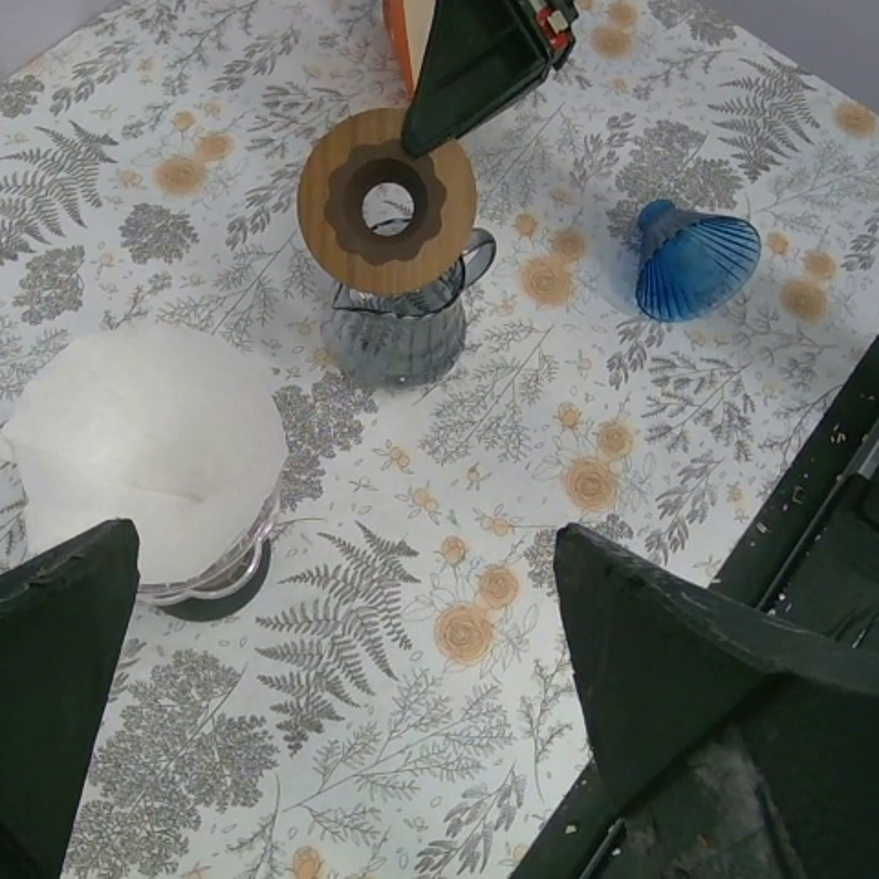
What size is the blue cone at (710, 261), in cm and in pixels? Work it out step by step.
True size ≈ 9.0 cm
Opposite edges: (642, 260), (757, 263)
Size in the image = √((757 − 642)² + (263 − 260)²) = 115 px
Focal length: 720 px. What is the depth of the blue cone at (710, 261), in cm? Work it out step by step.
Depth = focal length × true size / size in the image = 720 × 9.0 / 115 = 56.3 cm
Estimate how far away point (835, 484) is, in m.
0.55
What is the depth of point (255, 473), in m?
0.28
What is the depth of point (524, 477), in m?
0.53
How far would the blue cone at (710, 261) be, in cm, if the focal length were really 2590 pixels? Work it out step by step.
Depth = focal length × true size / size in the image = 2590 × 9.0 / 115 = 202.7 cm
